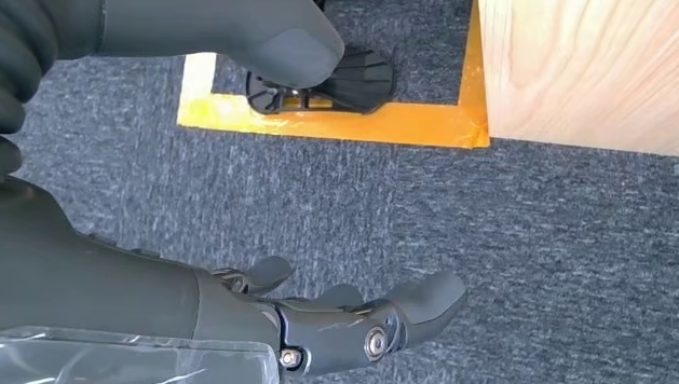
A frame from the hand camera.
In this image, which is closer: the point at 614,266 or the point at 531,24?
Answer: It looks like the point at 531,24 is nearer.
What is the depth value of the point at 622,13?
Answer: Around 23.2 cm.
Tell me if the point at 77,80 is farther away than the point at 580,259. Write 1 for yes and 0 for no.
Answer: 1
How far from the camera would you say the point at 624,170 is?
Answer: Approximately 56.5 cm.
How far away from the viewer does the point at 640,320 sit?
Answer: The depth is 55.0 cm.
How much distance lies between the point at 624,170 and the point at 531,24, point to point?
Answer: They're about 39.2 cm apart.
